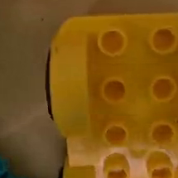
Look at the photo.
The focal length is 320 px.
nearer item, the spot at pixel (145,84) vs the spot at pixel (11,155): the spot at pixel (145,84)
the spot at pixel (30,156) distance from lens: 14 centimeters
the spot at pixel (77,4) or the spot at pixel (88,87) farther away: the spot at pixel (77,4)
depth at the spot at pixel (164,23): 10 centimeters
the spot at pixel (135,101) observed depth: 11 centimeters
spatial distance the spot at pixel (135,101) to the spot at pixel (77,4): 4 centimeters
